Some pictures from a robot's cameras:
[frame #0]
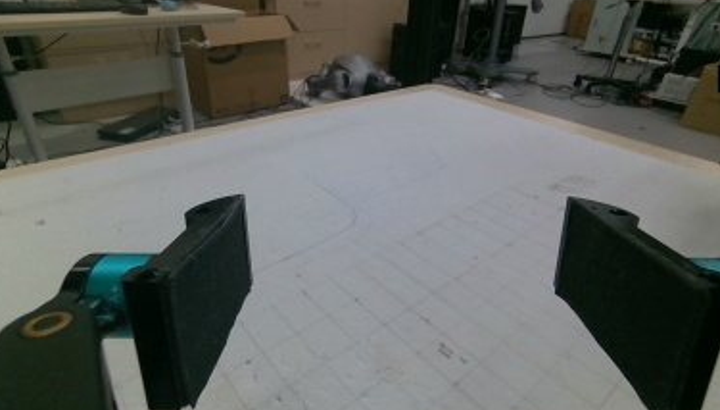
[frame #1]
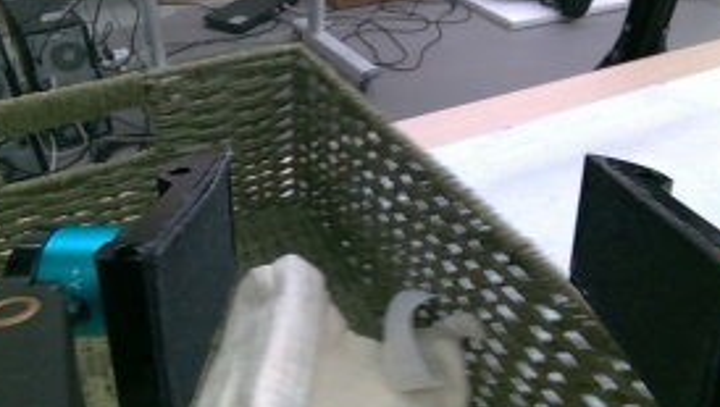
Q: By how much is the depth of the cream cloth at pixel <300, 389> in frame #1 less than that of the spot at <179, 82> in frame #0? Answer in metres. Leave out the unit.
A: 1.60
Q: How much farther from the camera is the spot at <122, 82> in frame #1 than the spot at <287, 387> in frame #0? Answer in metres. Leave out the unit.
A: 0.10
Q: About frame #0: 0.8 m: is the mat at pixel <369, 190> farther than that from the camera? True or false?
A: False
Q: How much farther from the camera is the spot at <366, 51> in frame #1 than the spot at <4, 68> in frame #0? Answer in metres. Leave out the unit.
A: 0.71
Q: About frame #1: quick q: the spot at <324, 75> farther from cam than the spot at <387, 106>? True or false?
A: False
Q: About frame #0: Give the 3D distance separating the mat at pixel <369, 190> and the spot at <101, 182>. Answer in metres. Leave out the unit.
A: 0.22
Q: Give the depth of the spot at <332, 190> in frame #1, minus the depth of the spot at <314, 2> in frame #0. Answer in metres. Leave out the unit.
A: -2.51
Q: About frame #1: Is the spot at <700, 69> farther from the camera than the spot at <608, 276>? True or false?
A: True
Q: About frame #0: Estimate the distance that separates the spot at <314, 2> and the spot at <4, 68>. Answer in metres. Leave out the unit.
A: 1.92
